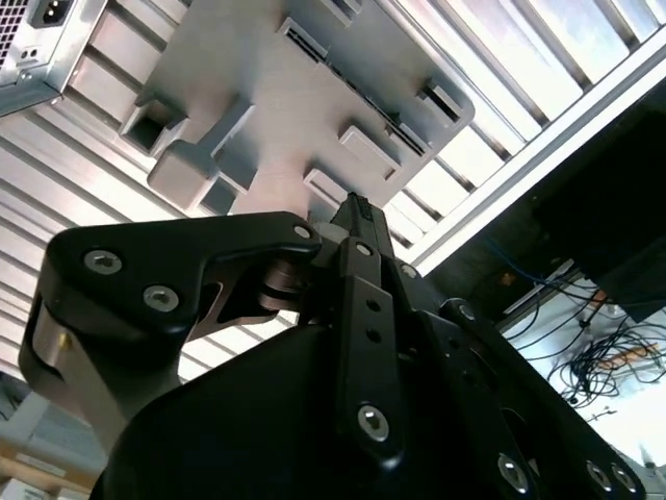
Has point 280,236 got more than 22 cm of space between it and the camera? Nope.
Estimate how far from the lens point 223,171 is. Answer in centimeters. The camera is 32.2 cm from point 223,171.
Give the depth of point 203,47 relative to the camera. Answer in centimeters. About 31.0 cm.
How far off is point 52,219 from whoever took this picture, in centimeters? That's 39.5 cm.
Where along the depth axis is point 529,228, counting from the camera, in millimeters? 1306 mm.
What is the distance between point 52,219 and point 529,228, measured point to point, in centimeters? 128.0 cm
